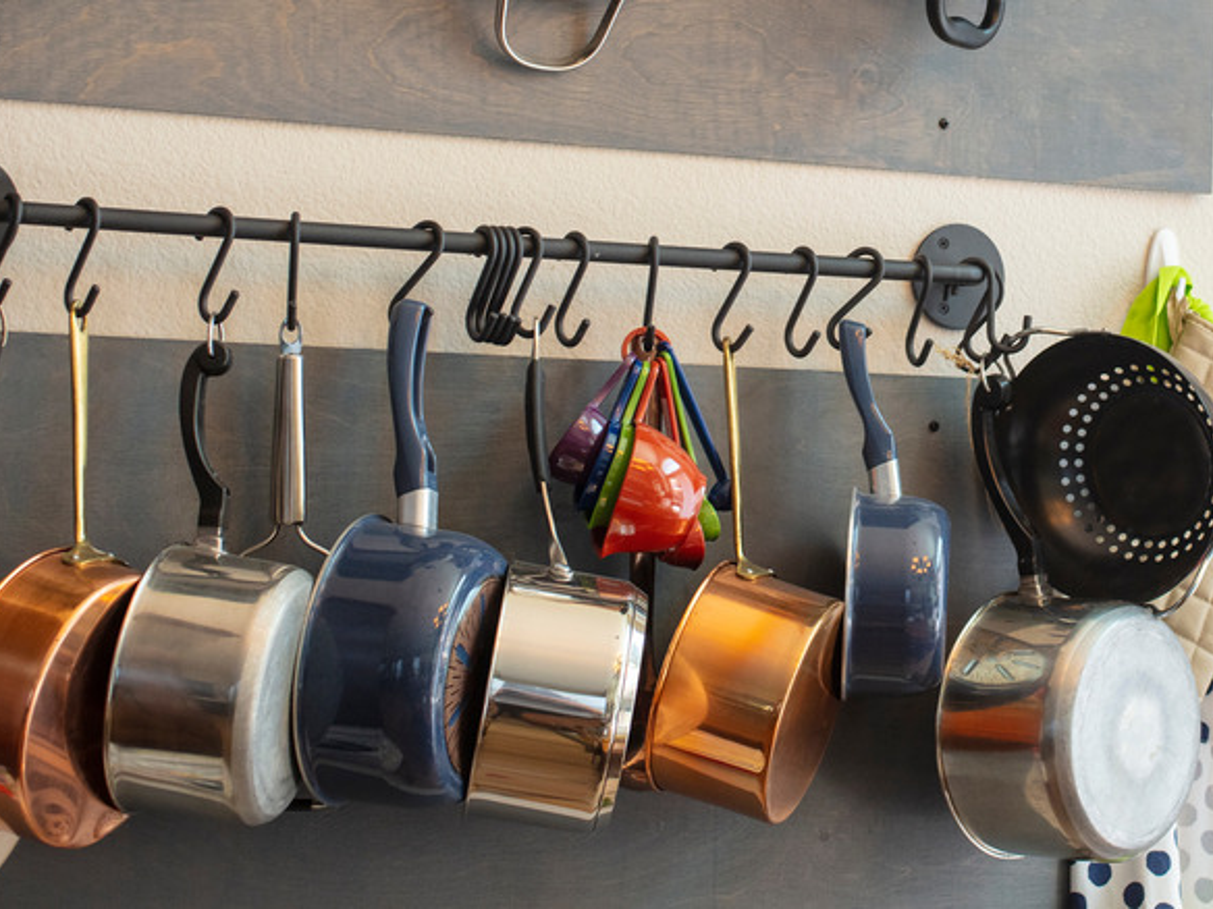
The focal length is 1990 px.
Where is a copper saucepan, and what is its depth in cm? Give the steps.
Location: (38, 681)
Edge pixels: (17, 831), (84, 316)
Size in the image = sqrt((84 - 17)^2 + (831 - 316)^2) = 519 px
True size ≈ 31.6 cm
Depth = focal length * true size / size in the image = 1990 * 31.6 / 519 = 121.2 cm
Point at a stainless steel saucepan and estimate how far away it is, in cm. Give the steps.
Location: (557, 679)
Edge pixels: (536, 335), (553, 824)
Size in the image = sqrt((553 - 536)^2 + (824 - 335)^2) = 489 px
True size ≈ 30.5 cm
Depth = focal length * true size / size in the image = 1990 * 30.5 / 489 = 124.1 cm
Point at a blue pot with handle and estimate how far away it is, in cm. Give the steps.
Location: (397, 629)
Edge pixels: (381, 800), (426, 306)
Size in the image = sqrt((426 - 381)^2 + (800 - 306)^2) = 496 px
True size ≈ 30.2 cm
Depth = focal length * true size / size in the image = 1990 * 30.2 / 496 = 121.2 cm
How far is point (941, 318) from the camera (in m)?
1.517
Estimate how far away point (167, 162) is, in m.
1.364
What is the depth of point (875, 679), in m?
1.357
